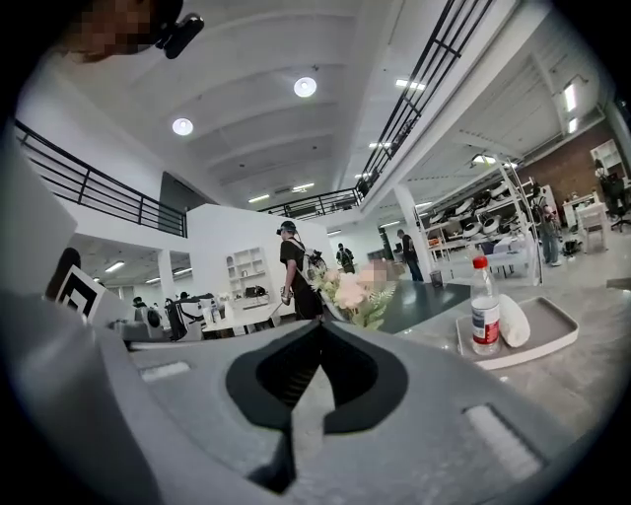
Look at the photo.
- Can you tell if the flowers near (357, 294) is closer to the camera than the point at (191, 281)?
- Yes.
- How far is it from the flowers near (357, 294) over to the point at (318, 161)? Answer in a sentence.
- The actual distance between the flowers near (357, 294) and the point at (318, 161) is close to 24.7 feet.
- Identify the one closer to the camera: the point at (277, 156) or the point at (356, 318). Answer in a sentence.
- Of the point at (277, 156) and the point at (356, 318), the lower depth value goes to the point at (356, 318).
